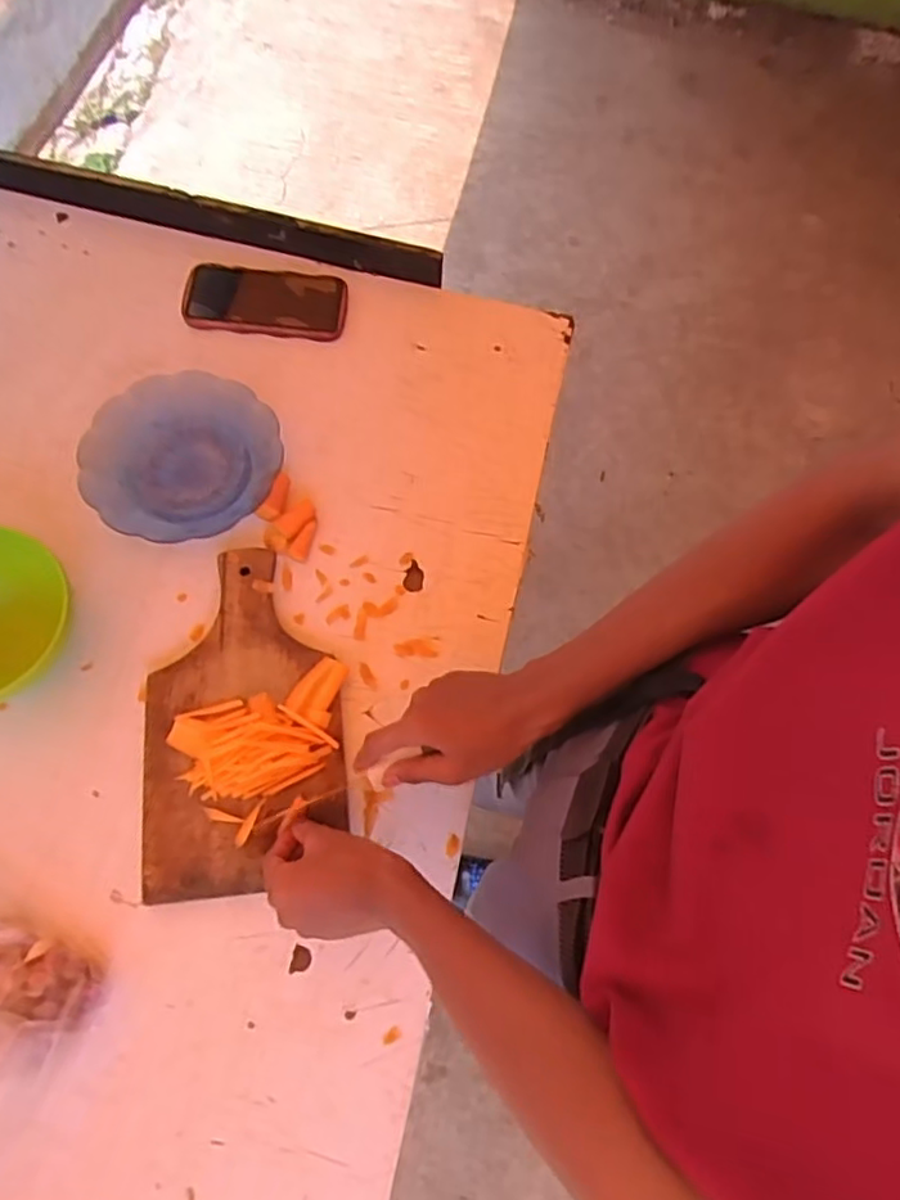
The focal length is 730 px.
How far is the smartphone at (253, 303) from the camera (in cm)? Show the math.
Edges: (183, 295), (347, 311)
Real size across the line of sight ≈ 17.8 cm
Apparent size = √((347 − 183)² + (311 − 295)²) = 165 px
Depth = focal length × real size / apparent size = 730 × 17.8 / 165 = 78.8 cm
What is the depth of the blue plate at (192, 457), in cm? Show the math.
Edges: (77, 457), (283, 457)
Real size across the line of sight ≈ 20.0 cm
Apparent size = 283 − 77 = 206 px
Depth = focal length × real size / apparent size = 730 × 20.0 / 206 = 70.9 cm
